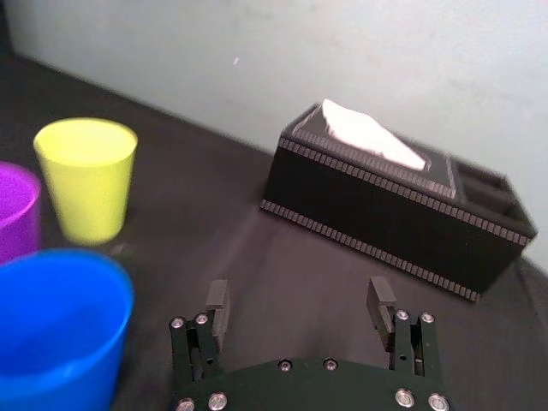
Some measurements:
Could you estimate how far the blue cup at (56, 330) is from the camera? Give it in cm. It's roughly 17.9 centimeters from the lens.
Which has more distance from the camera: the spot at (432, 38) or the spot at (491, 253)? The spot at (432, 38), by depth.
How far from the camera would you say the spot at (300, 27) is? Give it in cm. Maybe 63.5 centimeters.
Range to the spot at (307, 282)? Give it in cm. 29.9 centimeters or so.
